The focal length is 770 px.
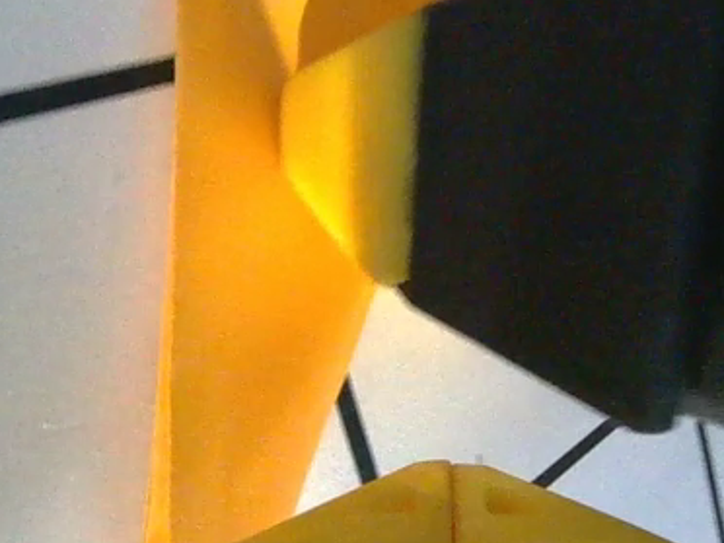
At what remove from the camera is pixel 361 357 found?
5.37 inches

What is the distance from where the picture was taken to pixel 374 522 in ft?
0.25

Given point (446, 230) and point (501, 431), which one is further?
point (501, 431)

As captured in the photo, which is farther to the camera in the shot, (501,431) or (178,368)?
(501,431)

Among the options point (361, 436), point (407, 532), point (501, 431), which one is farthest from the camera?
point (501, 431)

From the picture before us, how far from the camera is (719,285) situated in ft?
0.27

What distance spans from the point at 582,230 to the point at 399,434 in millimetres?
73

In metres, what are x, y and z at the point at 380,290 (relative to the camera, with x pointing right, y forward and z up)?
(0.004, 0.138, -0.003)

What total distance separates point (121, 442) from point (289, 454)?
27 millimetres

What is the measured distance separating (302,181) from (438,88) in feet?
0.11

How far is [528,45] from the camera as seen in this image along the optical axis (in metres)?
0.08

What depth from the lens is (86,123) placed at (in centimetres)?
10.8

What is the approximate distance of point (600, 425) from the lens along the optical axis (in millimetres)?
176

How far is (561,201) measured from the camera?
0.264 ft

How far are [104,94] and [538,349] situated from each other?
0.07 metres

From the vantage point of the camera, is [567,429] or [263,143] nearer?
[263,143]

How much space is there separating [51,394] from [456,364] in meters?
0.07

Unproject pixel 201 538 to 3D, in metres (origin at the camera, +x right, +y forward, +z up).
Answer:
(-0.024, 0.120, -0.040)

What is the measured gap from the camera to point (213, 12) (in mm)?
116

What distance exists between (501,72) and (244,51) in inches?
2.04

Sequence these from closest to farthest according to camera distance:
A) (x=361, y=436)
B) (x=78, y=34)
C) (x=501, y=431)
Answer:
(x=78, y=34)
(x=361, y=436)
(x=501, y=431)

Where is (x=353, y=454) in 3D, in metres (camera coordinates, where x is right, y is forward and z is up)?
(-0.001, 0.136, -0.032)

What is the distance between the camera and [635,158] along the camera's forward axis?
76mm
